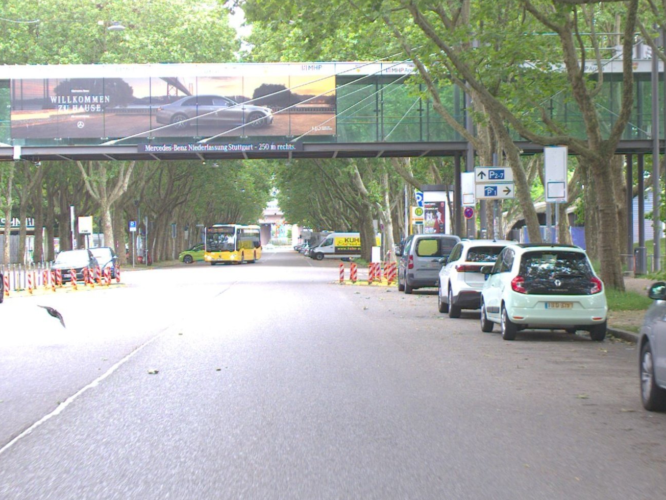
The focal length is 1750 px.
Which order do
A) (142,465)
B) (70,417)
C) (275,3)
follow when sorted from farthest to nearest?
(275,3) → (70,417) → (142,465)

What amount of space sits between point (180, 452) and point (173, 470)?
98 centimetres

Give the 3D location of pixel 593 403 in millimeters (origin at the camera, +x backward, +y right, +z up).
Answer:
(-17032, 2534, -1480)

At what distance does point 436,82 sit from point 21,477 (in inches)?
1944

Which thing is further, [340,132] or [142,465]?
[340,132]

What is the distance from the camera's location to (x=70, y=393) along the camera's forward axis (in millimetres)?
17534

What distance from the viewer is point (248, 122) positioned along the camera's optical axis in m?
64.5

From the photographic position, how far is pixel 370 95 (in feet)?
211

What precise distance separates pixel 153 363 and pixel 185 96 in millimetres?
43420

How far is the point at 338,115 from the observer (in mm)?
64592

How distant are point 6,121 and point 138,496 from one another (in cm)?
5555

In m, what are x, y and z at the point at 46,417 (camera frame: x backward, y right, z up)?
(-15.12, -2.48, -1.44)

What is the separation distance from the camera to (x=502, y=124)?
48.6 m

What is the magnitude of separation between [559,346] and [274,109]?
3883 centimetres

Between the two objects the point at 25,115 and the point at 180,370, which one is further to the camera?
the point at 25,115

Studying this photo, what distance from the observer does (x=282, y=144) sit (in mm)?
63838

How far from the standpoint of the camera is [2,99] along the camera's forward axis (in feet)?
212

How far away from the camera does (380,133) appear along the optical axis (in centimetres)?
6441

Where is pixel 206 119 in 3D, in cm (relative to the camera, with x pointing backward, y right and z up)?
(-6424, -463, 476)

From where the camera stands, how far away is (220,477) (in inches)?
447

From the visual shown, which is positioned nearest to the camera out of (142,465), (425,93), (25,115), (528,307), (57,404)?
(142,465)

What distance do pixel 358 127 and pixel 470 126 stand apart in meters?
7.55
